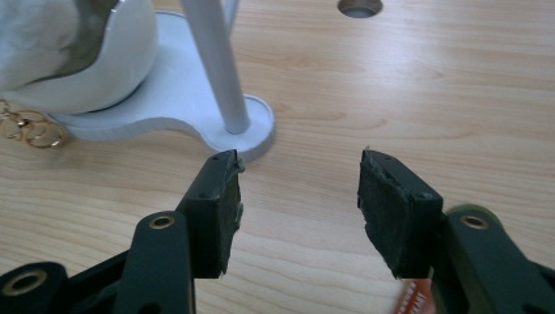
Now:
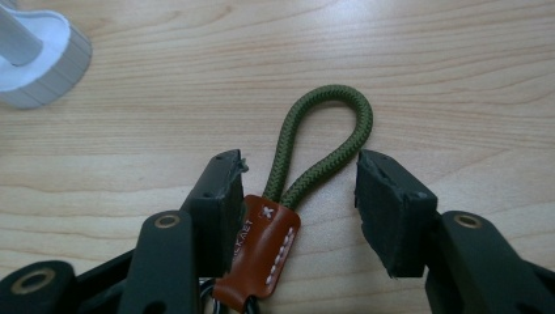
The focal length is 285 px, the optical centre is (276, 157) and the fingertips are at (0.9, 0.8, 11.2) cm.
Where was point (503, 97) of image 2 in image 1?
out of view
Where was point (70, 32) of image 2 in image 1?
[273, 117]
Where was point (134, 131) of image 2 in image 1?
[315, 202]
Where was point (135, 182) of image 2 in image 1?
[320, 242]
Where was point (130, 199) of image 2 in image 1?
[317, 255]
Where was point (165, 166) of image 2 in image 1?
[342, 235]
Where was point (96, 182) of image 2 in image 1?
[288, 235]
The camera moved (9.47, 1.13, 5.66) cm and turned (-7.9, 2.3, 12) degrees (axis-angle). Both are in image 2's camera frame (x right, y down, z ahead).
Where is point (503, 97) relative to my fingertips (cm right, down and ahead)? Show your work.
Same point in image 1: out of view, so can't triangulate
Estimated depth ≈ 12.5 cm
Right of the camera ≈ 10.1 cm
Down from the camera ≈ -2.7 cm
From the fingertips = (right, down, depth) - fingertips = (10.1, -2.7, 12.5) - (0.9, 0.8, 11.2) = (9.2, -3.5, 1.3) cm
Between the fingers? no
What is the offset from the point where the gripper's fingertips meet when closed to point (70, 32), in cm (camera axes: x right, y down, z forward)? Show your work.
Same point in image 1: (273, 117)
Lens distortion: small
Without the rotation = (273, 117) rotated by (7.9, -2.3, -12) degrees = (249, 79)
Parallax in x = 249 - 70 = 179 px
Pixels from centre = 249 - 276 = -27 px
Depth = (focal length * move right - pixels from centre * move ahead) / parallax = (285 * 9.47 - (-27) * 5.66) / 179 = (2698.95 - (-152.82)) / 179 = 2851.77 / 179 = 15.9 cm
Right of the camera ≈ -11.6 cm
Down from the camera ≈ -7.1 cm
From the fingertips = (right, down, depth) - fingertips = (-11.6, -7.1, 15.9) - (0.9, 0.8, 11.2) = (-12.5, -7.9, 4.7) cm
Between the fingers? no
